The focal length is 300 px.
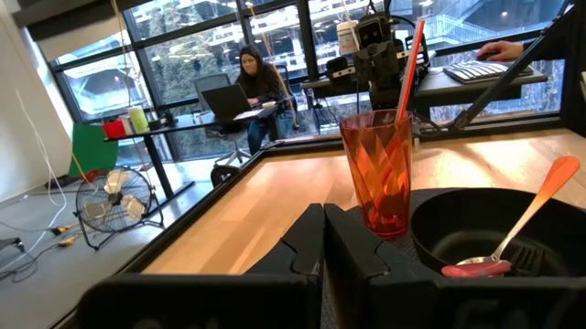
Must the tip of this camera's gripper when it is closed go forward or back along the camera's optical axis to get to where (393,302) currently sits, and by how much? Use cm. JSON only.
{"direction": "back", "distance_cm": 6.2}

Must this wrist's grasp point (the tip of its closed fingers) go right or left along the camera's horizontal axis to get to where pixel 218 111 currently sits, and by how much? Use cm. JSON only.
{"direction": "left", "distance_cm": 62.2}

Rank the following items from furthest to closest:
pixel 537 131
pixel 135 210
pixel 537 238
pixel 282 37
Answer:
1. pixel 282 37
2. pixel 135 210
3. pixel 537 131
4. pixel 537 238

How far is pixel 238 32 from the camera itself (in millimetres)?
3296

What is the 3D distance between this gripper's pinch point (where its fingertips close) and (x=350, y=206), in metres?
0.39

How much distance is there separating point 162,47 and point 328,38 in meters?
1.98

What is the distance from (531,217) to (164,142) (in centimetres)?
410.0

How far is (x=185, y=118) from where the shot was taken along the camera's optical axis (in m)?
2.55

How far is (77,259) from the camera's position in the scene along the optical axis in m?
2.29

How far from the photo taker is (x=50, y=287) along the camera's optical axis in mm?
2005

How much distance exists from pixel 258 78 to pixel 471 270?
2.57 metres

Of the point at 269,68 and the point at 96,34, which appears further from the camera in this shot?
the point at 96,34

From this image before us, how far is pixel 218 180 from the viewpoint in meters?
0.73

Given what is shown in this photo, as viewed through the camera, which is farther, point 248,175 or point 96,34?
point 96,34

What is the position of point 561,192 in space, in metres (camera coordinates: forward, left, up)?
(0.421, -0.382, -0.036)

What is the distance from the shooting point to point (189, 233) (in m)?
0.51

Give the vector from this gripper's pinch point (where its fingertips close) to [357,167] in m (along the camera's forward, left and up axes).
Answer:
(0.269, -0.069, 0.019)

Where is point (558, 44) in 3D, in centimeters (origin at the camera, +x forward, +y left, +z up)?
(58.4, -52.4, 24.5)

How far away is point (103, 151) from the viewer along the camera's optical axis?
3.43 metres

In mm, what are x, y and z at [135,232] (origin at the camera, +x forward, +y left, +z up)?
(2503, 1358, -556)

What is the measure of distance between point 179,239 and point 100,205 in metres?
2.39

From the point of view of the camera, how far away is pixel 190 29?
339.0 centimetres

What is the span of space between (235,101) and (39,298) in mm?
1861

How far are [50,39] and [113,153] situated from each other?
1758 millimetres

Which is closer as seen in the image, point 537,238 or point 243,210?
point 537,238

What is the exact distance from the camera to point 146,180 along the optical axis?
8.774 feet

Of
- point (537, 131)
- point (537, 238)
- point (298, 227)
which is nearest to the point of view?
point (298, 227)
